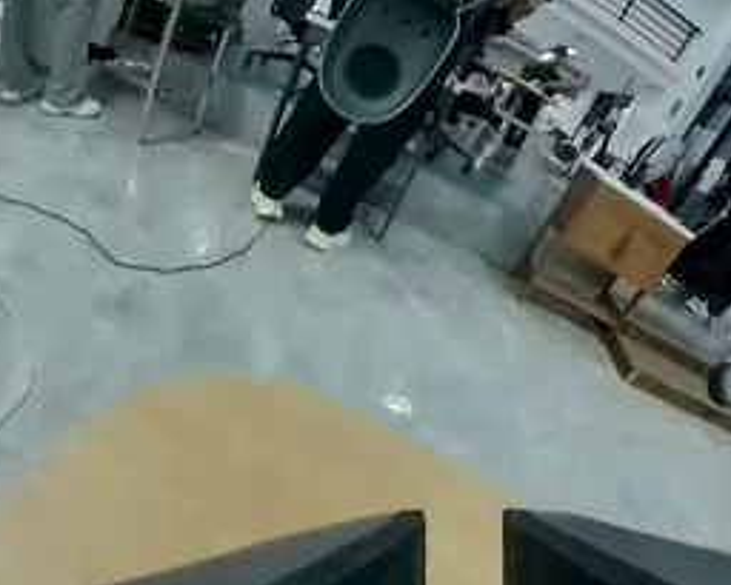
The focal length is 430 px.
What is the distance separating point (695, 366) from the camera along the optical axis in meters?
2.05

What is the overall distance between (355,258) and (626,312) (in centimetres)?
147.5

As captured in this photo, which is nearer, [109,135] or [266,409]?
[266,409]

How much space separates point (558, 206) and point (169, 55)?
2299mm

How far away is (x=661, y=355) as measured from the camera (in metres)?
2.04

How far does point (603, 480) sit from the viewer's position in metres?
1.21

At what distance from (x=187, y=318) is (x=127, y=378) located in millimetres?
259

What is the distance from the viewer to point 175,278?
1280 millimetres

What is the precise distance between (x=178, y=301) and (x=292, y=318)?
1.088ft

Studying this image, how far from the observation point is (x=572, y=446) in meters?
1.30

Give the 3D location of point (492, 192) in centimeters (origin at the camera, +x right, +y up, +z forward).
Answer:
(75.6, 62.1, 251.1)

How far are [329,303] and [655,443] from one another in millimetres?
1467

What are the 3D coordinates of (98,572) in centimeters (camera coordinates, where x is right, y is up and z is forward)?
(-19.9, -19.1, 26.1)

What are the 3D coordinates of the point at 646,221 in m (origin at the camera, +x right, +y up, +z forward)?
(1.318, 0.361, 1.750)

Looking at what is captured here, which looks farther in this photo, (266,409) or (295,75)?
(295,75)

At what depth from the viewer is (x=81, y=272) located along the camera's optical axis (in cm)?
114.1

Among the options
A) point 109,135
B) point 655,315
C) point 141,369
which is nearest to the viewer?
point 141,369

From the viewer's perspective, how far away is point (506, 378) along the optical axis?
1497mm

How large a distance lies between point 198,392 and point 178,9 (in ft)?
5.92

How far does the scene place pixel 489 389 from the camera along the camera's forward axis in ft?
4.62

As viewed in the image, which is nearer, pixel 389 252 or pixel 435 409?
pixel 435 409

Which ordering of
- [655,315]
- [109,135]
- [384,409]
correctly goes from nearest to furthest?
1. [384,409]
2. [109,135]
3. [655,315]

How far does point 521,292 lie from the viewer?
2.23m
